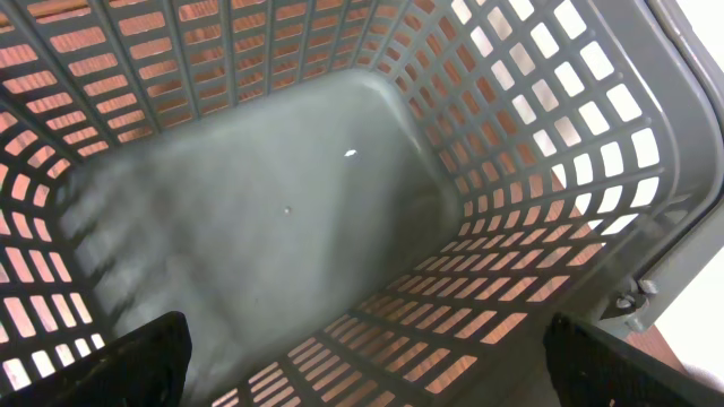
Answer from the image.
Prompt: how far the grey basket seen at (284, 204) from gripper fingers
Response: 0.273 m

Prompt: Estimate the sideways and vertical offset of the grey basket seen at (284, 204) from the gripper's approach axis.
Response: 0.077 m left, 0.084 m down

